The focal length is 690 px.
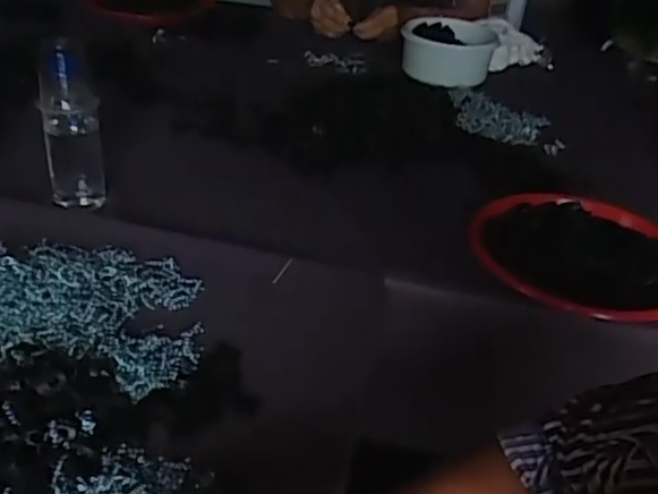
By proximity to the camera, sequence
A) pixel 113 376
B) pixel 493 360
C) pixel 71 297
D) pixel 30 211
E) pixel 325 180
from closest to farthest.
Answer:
pixel 113 376 → pixel 71 297 → pixel 493 360 → pixel 30 211 → pixel 325 180

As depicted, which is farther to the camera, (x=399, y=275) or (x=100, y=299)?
(x=399, y=275)

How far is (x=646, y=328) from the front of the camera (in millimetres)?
688

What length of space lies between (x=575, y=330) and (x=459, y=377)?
4.74 inches

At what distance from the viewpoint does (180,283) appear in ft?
2.135

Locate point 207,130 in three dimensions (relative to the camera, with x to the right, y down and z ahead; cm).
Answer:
(-18.3, -17.5, 103.3)

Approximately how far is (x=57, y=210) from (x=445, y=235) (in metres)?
0.491

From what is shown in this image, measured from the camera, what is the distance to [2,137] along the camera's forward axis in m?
0.990

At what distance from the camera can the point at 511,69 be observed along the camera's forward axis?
1.330 m

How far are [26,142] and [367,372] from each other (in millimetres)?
561

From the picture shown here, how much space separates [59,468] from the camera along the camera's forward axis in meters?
0.456

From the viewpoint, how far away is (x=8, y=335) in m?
0.554

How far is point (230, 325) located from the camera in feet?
2.072

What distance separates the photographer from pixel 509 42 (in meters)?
1.281

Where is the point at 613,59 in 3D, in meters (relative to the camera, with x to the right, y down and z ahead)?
(0.983, -0.650, 2.490)

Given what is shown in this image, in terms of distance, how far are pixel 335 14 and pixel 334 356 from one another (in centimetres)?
88.5

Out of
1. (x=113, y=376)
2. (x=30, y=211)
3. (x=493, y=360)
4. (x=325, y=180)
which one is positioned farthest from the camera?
(x=325, y=180)

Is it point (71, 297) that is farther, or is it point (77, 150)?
point (77, 150)

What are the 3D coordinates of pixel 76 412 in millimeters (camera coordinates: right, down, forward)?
(-183, 120, 487)

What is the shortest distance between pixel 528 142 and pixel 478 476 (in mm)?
732

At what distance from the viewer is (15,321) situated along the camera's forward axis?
22.24 inches

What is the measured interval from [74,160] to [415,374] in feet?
1.454

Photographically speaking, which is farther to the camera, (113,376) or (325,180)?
(325,180)
